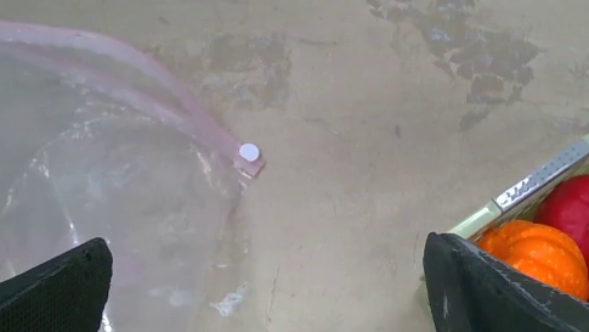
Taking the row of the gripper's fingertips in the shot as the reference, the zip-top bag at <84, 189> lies above it.
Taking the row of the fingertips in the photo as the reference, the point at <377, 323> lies below it.
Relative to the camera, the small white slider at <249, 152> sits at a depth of 42.0 centimeters.
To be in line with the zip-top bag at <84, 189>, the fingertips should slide 16.6 centimeters left.
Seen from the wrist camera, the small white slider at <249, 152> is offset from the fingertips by 3.4 centimeters left.
